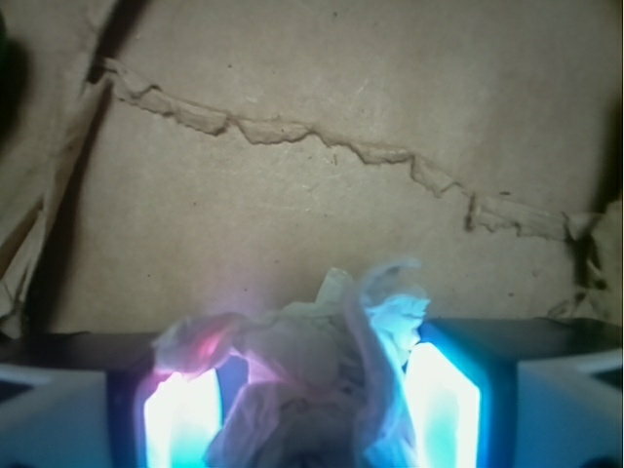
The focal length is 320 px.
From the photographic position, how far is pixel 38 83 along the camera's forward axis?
0.054 m

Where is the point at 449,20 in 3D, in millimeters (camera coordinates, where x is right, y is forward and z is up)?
(29, 58, 42)

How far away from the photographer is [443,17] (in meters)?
0.058

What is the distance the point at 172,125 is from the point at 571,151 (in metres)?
0.078

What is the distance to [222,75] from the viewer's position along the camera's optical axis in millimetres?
57

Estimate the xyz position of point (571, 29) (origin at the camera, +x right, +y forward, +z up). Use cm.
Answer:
(5.8, 5.9, 4.4)

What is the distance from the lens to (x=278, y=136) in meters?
0.058

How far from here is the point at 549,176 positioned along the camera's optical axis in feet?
0.197

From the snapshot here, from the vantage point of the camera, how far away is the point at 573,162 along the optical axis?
60mm

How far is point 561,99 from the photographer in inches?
2.33

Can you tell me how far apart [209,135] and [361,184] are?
0.095 ft

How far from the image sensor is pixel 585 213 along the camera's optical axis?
6.0cm

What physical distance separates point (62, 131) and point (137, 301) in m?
0.034
